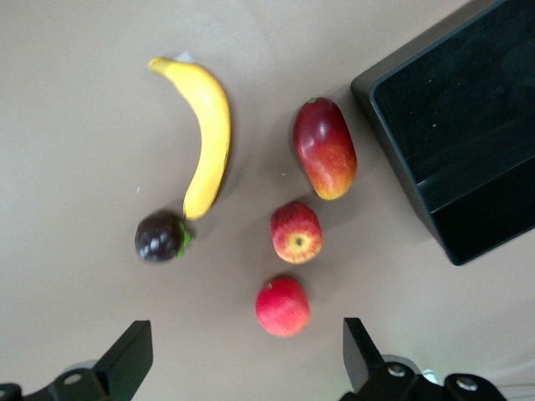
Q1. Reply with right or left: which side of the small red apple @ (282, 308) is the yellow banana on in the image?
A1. left

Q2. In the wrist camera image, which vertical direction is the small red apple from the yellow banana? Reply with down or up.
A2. down

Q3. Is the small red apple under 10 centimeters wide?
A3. Yes.

